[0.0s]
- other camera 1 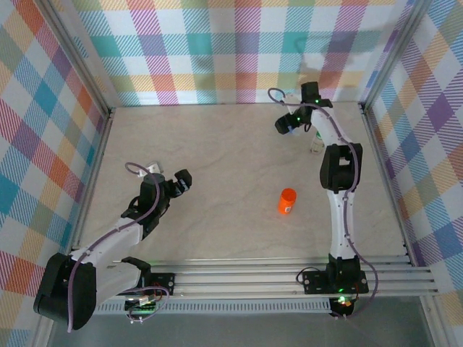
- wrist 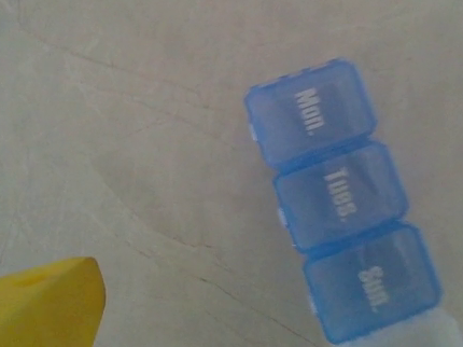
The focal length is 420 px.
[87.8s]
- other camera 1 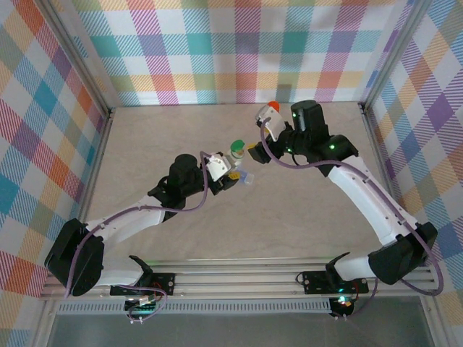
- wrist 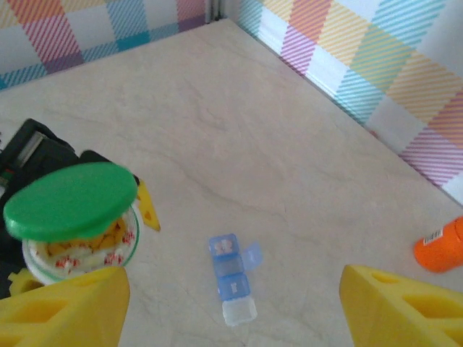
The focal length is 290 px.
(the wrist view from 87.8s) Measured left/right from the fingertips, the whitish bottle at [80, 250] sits 5.4 cm left.
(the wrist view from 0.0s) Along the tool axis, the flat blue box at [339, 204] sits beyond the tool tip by 4.1 cm.
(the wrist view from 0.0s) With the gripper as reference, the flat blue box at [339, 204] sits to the right.
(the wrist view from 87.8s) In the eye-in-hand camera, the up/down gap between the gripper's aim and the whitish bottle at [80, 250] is 0.4 cm up.
